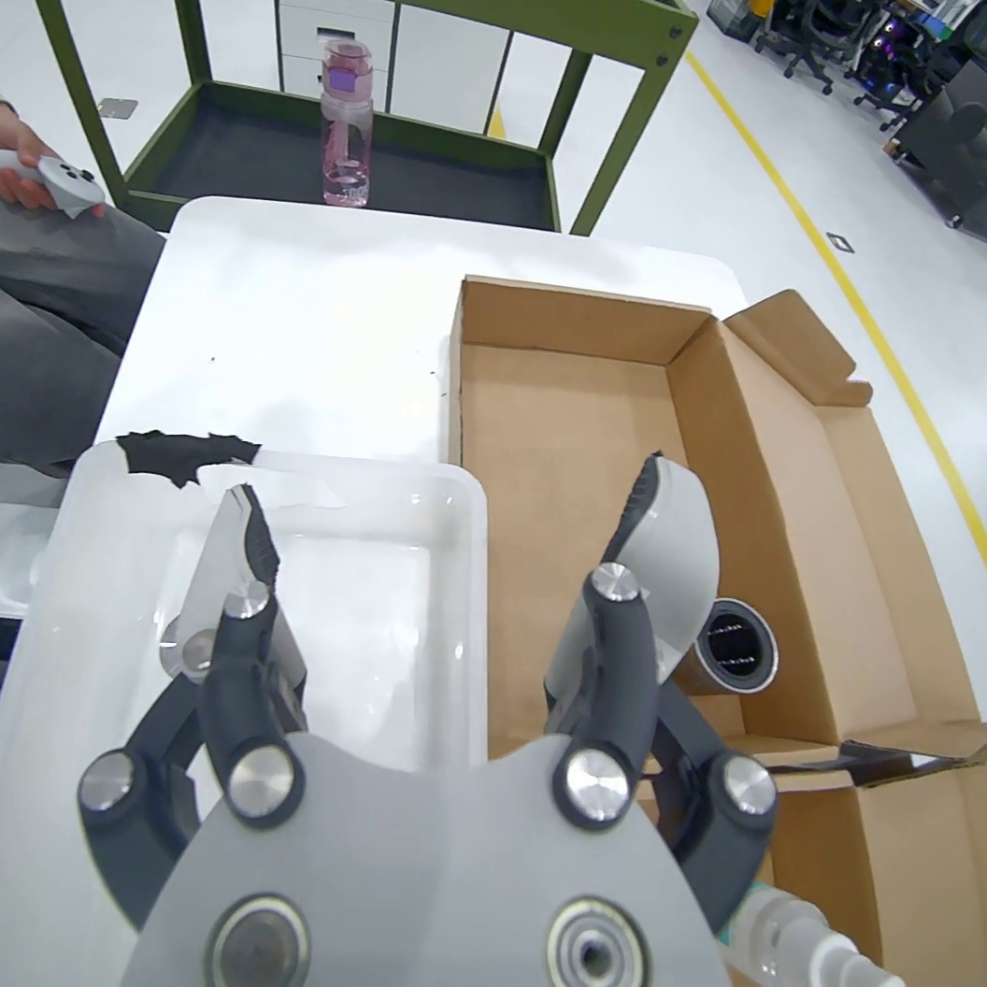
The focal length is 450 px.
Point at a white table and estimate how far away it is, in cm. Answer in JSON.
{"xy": [315, 308], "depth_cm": 39.0}
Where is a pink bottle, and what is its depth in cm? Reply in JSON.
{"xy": [348, 122], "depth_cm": 61.8}
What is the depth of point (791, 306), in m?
0.354
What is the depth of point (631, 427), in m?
0.379
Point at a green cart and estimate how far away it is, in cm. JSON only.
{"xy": [446, 178], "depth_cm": 80.0}
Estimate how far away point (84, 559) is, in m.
0.210
